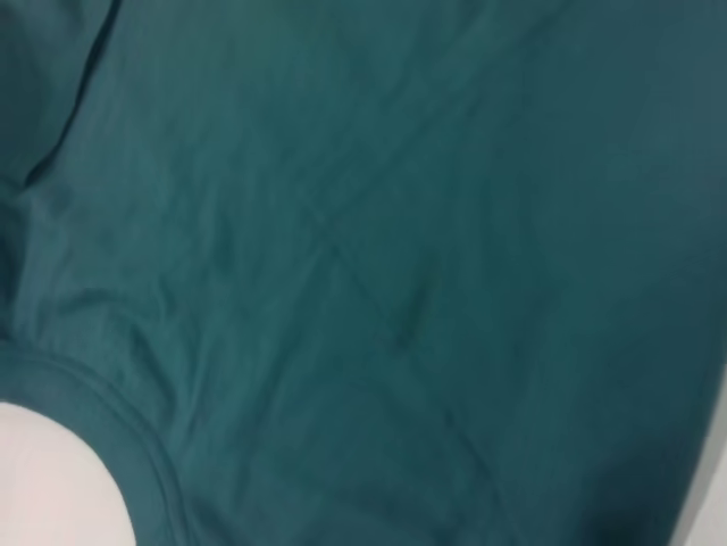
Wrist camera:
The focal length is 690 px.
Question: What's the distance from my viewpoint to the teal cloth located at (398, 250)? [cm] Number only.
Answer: 24.7

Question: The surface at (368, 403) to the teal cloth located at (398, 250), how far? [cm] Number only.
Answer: 5.5

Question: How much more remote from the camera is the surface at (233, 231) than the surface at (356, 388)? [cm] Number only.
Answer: 5.1

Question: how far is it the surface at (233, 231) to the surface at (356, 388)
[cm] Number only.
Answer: 9.4

